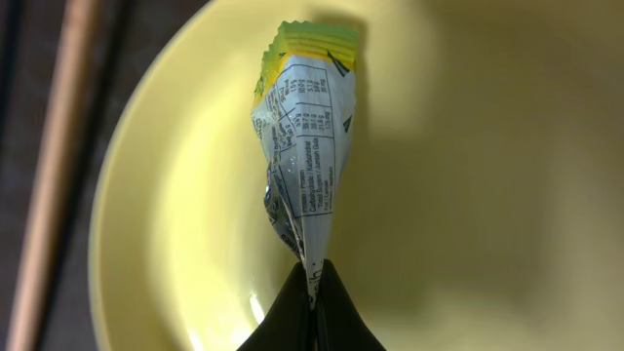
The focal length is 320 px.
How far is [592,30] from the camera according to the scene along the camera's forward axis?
0.318 feet

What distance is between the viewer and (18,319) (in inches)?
4.64

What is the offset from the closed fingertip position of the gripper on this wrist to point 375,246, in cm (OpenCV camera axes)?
(2.2, -1.1, 1.0)

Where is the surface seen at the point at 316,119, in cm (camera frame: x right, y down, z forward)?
(0.2, -1.5, 8.5)

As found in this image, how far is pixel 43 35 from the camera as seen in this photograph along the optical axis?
12.0 centimetres

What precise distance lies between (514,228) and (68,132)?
156 mm

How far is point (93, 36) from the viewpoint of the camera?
4.60 inches

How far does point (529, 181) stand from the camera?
0.096m

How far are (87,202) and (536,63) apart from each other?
162 mm

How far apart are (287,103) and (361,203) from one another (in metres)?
0.042

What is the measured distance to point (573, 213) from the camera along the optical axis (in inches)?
3.69

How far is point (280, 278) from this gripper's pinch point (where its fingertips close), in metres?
0.015

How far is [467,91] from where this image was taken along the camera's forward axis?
10.1cm

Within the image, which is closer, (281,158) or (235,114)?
(281,158)

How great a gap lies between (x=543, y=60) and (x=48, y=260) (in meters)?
0.185

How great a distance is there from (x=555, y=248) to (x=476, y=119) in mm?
45

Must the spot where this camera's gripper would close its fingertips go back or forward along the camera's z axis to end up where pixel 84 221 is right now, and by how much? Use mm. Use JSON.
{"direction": "forward", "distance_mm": 23}

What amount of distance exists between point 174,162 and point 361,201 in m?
0.064

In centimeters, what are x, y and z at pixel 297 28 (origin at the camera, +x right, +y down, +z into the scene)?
(-0.3, -4.2, 9.0)

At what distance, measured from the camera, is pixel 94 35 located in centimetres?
11.7

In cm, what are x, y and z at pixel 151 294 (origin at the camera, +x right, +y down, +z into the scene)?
(-5.3, 4.1, 10.7)

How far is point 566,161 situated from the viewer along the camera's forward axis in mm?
95

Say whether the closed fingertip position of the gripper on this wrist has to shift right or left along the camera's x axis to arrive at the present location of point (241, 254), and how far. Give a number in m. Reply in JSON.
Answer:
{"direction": "left", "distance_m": 0.023}

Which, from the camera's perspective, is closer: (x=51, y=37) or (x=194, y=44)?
(x=194, y=44)
